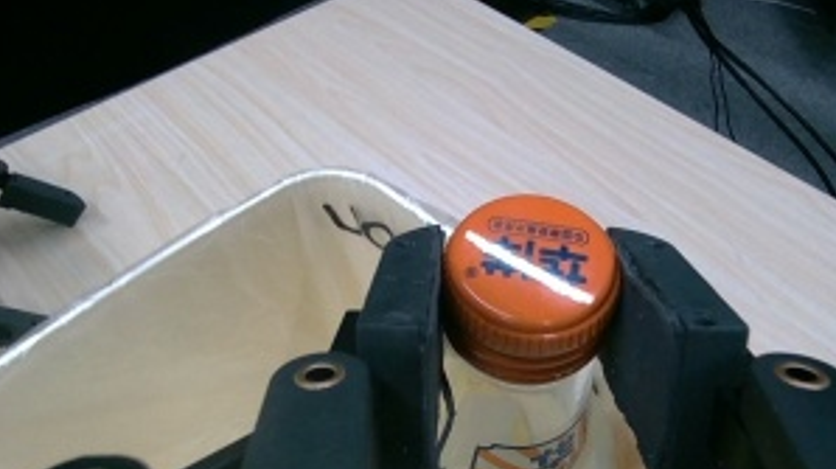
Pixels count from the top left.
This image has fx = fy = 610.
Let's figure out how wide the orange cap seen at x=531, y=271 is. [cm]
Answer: To grasp the orange cap seen at x=531, y=271, the gripper must open about 2.5 cm.
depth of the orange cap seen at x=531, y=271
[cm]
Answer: The z-distance from the camera to the orange cap seen at x=531, y=271 is 9.1 cm.
